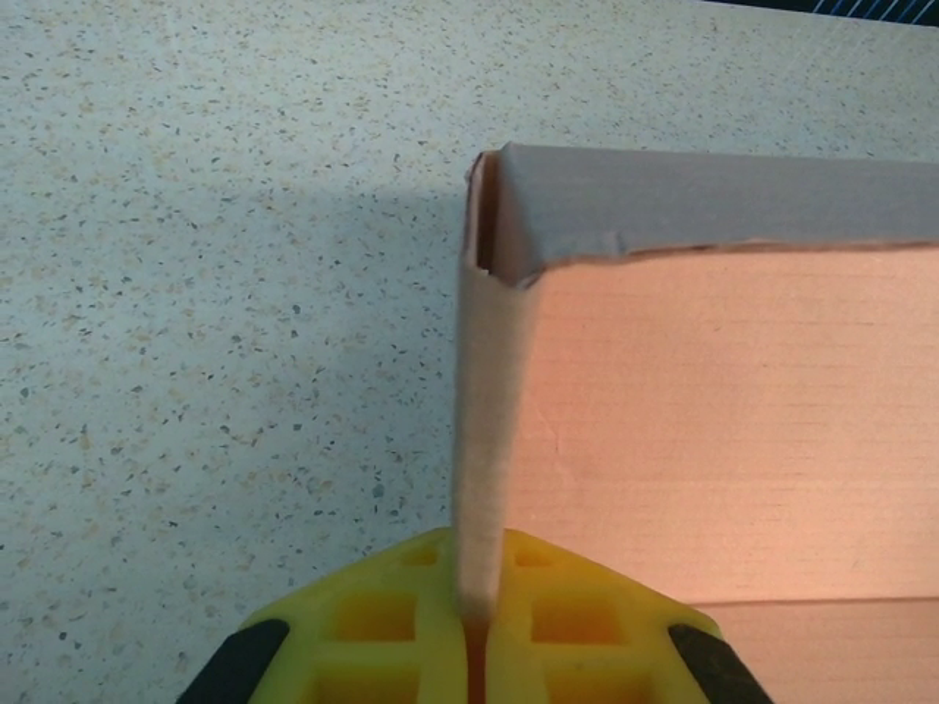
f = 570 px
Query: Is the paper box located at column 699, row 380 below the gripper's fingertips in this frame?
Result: no
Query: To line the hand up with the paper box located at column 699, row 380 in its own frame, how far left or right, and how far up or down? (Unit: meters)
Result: 0.038 to the right, 0.023 up
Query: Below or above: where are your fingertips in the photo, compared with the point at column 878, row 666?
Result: above
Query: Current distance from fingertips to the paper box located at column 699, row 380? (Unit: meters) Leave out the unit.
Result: 0.049
